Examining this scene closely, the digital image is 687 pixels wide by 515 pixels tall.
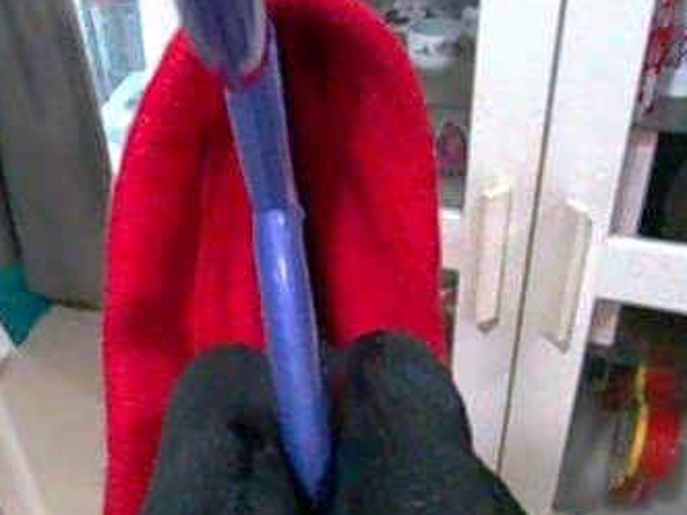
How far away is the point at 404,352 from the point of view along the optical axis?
0.087m

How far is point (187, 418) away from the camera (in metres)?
0.077

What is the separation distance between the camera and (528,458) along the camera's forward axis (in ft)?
2.774

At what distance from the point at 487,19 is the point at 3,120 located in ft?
2.535

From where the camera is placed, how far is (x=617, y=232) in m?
0.693

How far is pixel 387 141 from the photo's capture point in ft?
0.407

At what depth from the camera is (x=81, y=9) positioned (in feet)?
3.790

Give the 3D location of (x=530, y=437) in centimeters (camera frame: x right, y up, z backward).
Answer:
(18.4, -17.8, -83.0)

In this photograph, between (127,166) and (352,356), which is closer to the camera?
(352,356)

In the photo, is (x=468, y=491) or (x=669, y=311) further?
(x=669, y=311)

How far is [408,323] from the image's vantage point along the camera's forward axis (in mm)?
132

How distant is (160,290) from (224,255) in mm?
11

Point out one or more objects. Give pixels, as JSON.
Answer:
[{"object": "purple hanger", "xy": [243, 100]}]

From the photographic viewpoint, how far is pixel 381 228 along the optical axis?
5.11 inches

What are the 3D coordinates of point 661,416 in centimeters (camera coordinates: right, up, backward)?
(30.6, -15.5, -82.7)

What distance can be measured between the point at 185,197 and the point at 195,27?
5.5 centimetres

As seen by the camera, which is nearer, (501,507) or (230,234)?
(501,507)

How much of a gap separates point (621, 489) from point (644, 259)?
0.304m
